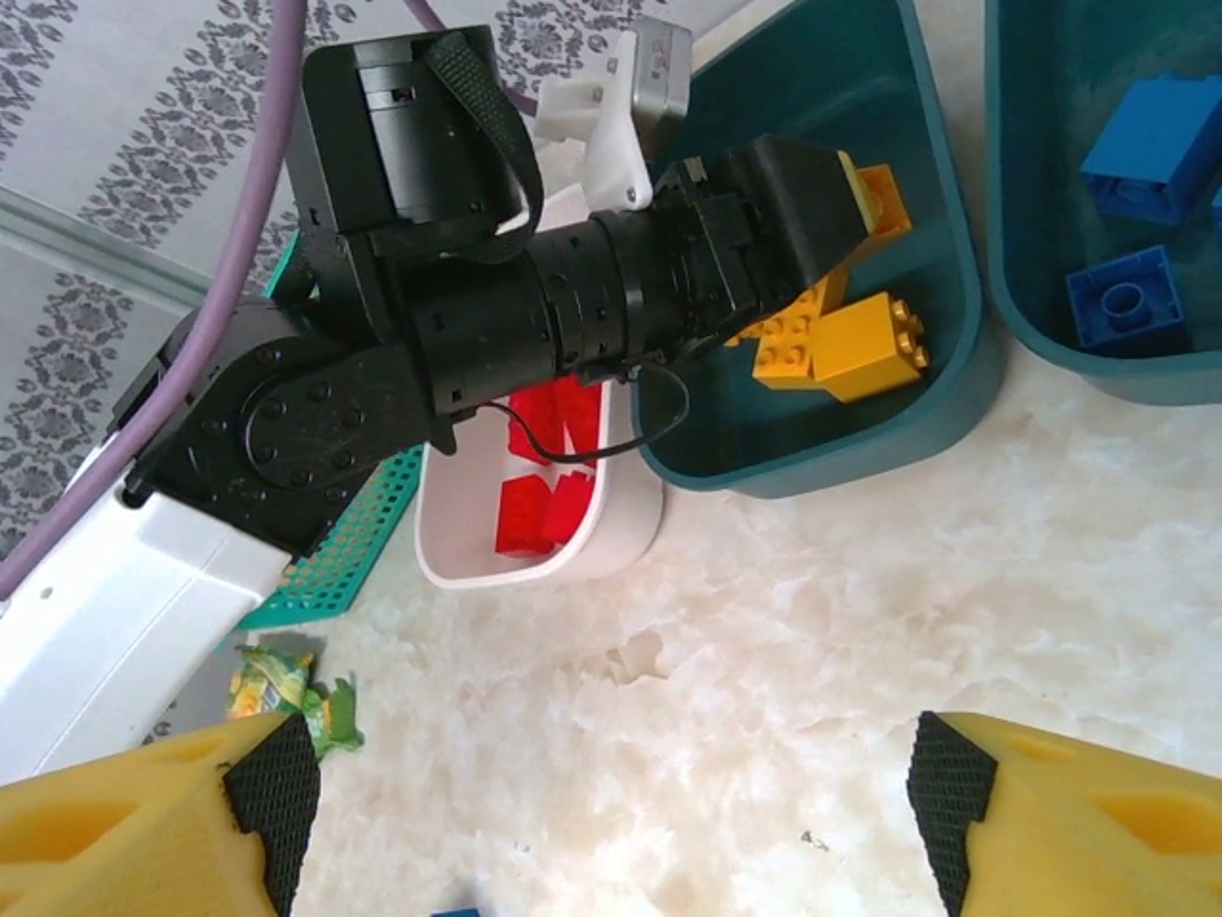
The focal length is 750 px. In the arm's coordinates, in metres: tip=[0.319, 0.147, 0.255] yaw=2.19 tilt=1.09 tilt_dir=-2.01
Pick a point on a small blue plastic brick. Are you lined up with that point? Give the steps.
Small blue plastic brick: at (1127, 300)
Where the gripper would land if lowered vertically: (1097, 786)
Offset right in the picture ≈ 0.054 m
Offset up in the picture ≈ 0.164 m
Picture right, in the arm's axes = (cos(yaw), sin(yaw)) = (cos(2.19), sin(2.19)) = (-0.580, 0.814)
Picture up, in the arm's axes = (-sin(yaw), cos(yaw)) = (-0.814, -0.580)
Move = offset right × picture right + offset up × picture up = 0.054 × (-0.580, 0.814) + 0.164 × (-0.814, -0.580) = (-0.165, -0.051) m
New position = tip + move = (0.319, 0.147) + (-0.165, -0.051) = (0.154, 0.096) m
Distance to move = √((-0.165)² + (-0.051)²) = 0.173 m
Lined up (within 0.02 m)? 0.173 ≥ 0.02, so no
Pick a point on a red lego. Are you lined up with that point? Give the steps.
Red lego: at (524, 495)
Where the gripper would land if lowered vertically: (1097, 786)
Offset right in the picture ≈ -0.270 m
Offset up in the picture ≈ 0.174 m
Picture right, in the arm's axes = (cos(yaw), sin(yaw)) = (cos(2.19), sin(2.19)) = (-0.580, 0.814)
Picture up, in the arm's axes = (-sin(yaw), cos(yaw)) = (-0.814, -0.580)
Move = offset right × picture right + offset up × picture up = -0.270 × (-0.580, 0.814) + 0.174 × (-0.814, -0.580) = (0.015, -0.321) m
New position = tip + move = (0.319, 0.147) + (0.015, -0.321) = (0.334, -0.174) m
Distance to move = √(0.015² + (-0.321)²) = 0.321 m
Lined up (within 0.02 m)? 0.321 ≥ 0.02, so no
